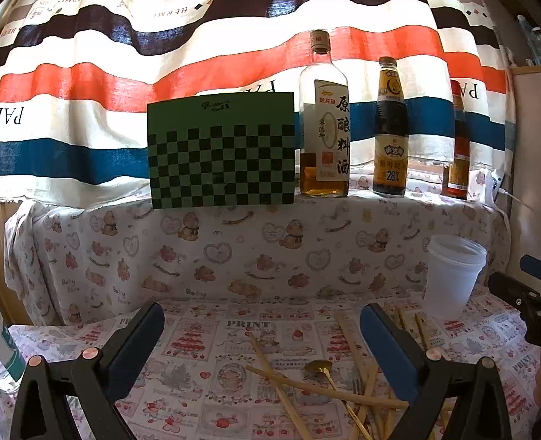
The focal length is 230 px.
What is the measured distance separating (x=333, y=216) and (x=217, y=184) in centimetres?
15.4

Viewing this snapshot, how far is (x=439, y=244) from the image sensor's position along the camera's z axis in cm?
25.5

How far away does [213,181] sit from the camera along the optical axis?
259 millimetres

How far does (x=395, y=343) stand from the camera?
6.9 cm

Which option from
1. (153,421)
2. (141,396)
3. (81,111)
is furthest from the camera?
(81,111)

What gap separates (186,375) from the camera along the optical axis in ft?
0.59

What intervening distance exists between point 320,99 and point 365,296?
0.961 feet

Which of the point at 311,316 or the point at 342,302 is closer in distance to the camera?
the point at 311,316

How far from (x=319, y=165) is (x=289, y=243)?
109 mm

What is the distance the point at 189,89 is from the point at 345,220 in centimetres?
30.7

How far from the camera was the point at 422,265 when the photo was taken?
331 mm

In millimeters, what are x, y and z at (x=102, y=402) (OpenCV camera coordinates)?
(-45, 48, 34)

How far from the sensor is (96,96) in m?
0.24

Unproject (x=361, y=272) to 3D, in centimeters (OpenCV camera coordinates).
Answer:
(13.8, 7.7, 32.4)

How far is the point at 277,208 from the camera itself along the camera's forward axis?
0.29 metres

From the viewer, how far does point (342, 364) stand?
7.79 inches

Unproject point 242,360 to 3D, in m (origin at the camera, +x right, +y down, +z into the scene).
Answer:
(-0.028, 0.145, 0.207)

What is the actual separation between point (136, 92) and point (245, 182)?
25.1cm

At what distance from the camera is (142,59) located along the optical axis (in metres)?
0.29

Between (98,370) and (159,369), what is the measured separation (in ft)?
0.58

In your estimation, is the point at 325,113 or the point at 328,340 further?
the point at 325,113

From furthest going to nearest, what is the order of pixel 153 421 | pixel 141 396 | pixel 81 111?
1. pixel 81 111
2. pixel 141 396
3. pixel 153 421

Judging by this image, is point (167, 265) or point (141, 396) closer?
point (141, 396)
